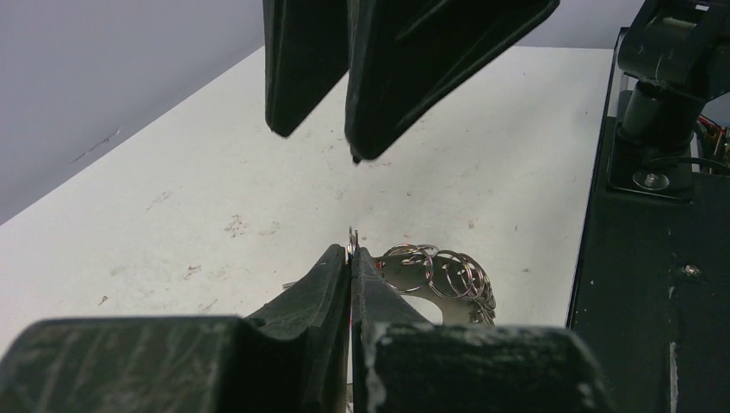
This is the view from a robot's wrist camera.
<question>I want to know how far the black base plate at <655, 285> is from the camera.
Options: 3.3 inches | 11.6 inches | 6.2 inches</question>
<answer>11.6 inches</answer>
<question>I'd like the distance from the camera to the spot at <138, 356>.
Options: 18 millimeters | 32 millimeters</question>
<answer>32 millimeters</answer>
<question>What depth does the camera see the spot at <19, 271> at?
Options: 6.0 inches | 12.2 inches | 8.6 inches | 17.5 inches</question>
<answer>17.5 inches</answer>
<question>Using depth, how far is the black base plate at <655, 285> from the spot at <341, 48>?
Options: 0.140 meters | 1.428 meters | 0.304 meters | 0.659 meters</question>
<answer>0.304 meters</answer>
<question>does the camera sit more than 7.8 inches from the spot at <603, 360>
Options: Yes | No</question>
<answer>Yes</answer>
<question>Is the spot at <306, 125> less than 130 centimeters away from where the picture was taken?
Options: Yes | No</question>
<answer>Yes</answer>
